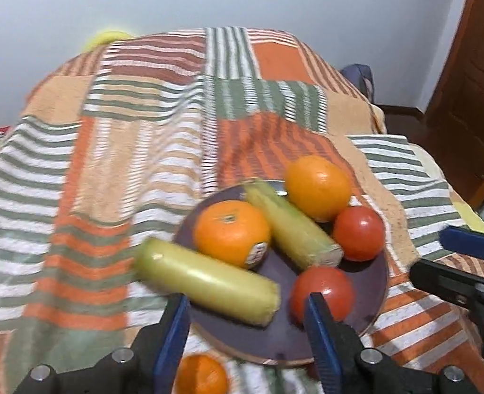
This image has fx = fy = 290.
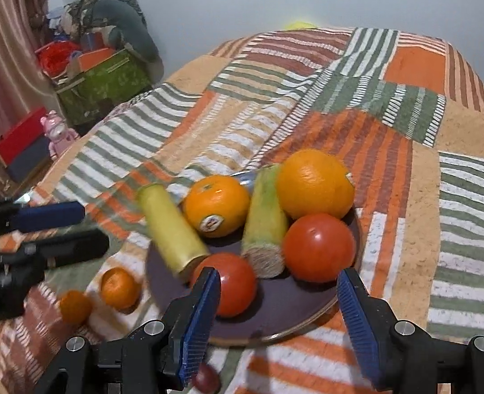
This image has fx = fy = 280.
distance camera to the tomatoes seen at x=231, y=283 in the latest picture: 17.7 centimetres.
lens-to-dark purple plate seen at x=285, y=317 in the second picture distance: 17.8 centimetres.
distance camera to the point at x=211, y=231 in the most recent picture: 24.2 centimetres.
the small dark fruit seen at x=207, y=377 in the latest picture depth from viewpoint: 15.6 centimetres.
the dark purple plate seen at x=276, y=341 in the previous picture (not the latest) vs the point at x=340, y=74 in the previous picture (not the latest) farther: The point at x=340, y=74 in the previous picture (not the latest).
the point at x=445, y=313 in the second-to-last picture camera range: 21.6 centimetres.
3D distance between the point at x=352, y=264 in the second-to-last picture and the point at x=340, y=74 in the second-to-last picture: 53.2 centimetres.
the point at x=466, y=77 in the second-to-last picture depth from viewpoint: 144.7 centimetres.
